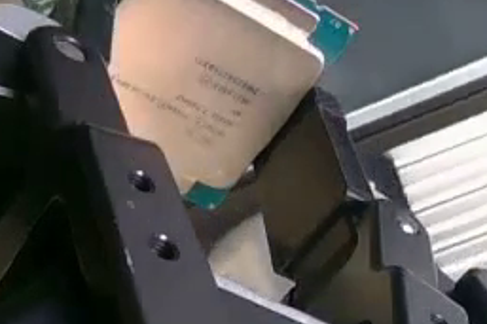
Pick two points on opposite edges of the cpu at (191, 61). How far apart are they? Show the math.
Physical span ≈ 4.1 cm
Edge pixels: (113, 12), (284, 121)
Span in the image = √((284 − 113)² + (121 − 12)²) = 203 px
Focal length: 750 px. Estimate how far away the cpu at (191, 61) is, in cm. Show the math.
Depth = focal length × physical span / span in the image = 750 × 4.1 / 203 = 15.1 cm
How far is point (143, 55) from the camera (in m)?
0.141
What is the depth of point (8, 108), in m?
0.106
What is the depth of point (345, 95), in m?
0.253
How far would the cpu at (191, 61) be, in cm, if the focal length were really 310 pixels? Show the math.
Depth = focal length × physical span / span in the image = 310 × 4.1 / 203 = 6.3 cm
